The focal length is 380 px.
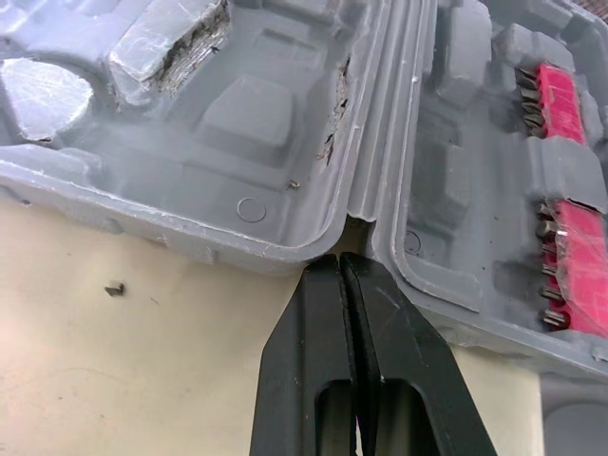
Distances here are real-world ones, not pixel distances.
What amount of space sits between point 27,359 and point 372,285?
8.1 cm

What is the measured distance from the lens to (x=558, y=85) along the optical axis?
15.6 centimetres

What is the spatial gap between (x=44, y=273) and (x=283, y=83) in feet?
0.308

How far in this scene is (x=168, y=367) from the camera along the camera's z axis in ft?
0.303

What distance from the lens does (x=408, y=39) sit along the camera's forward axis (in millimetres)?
128

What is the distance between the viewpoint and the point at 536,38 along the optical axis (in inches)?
6.63

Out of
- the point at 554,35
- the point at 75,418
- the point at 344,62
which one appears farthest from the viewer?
the point at 554,35

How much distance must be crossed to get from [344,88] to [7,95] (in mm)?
96

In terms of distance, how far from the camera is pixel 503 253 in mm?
122

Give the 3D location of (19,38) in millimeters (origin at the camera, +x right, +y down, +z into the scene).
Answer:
(-82, -55, 106)

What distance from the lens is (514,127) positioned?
15.1cm

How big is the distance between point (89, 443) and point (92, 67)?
3.92 inches

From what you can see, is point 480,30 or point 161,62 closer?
point 161,62

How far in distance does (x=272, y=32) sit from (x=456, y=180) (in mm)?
88

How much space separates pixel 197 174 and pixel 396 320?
0.073 meters

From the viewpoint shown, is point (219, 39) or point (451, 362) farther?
point (219, 39)

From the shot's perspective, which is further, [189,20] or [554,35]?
[554,35]

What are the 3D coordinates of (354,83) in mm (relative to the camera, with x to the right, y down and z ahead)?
(15, -46, 118)

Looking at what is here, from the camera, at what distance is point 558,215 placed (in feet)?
0.394

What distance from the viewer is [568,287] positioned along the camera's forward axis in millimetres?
108

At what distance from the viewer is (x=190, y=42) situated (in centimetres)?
12.1

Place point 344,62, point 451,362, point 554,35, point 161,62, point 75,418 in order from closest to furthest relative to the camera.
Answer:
point 451,362 < point 75,418 < point 161,62 < point 344,62 < point 554,35

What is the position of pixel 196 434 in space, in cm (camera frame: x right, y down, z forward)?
(-2.6, 4.8, 8.7)
